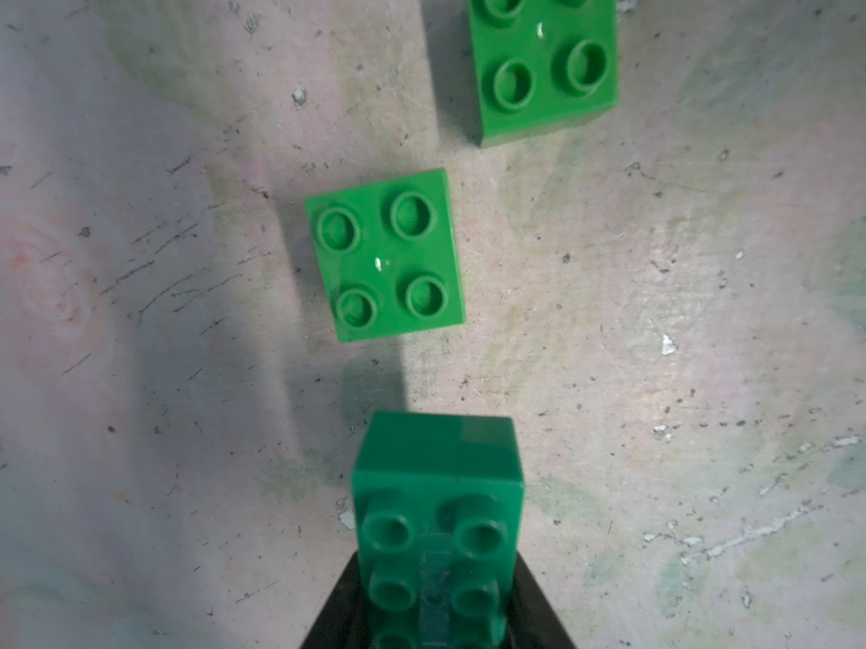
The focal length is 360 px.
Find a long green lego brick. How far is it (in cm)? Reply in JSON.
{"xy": [437, 474], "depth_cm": 6.7}
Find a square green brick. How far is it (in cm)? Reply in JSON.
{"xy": [383, 228], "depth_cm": 7.7}
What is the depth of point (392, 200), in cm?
7.5
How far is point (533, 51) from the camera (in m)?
0.08
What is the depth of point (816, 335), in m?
0.11
